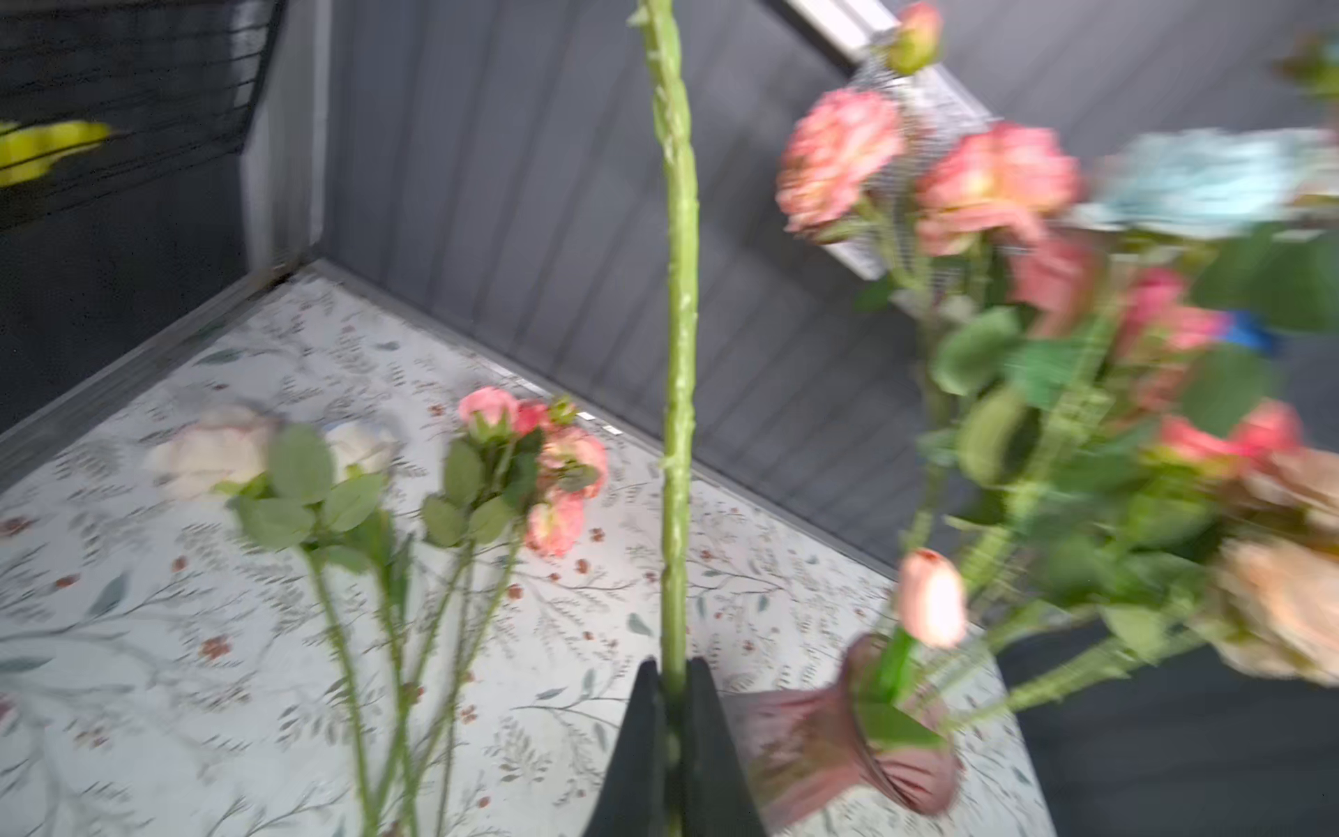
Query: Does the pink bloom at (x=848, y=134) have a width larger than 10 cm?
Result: no
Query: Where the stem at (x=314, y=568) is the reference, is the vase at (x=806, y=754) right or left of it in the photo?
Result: right
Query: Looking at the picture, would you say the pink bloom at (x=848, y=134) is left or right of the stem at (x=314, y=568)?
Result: right
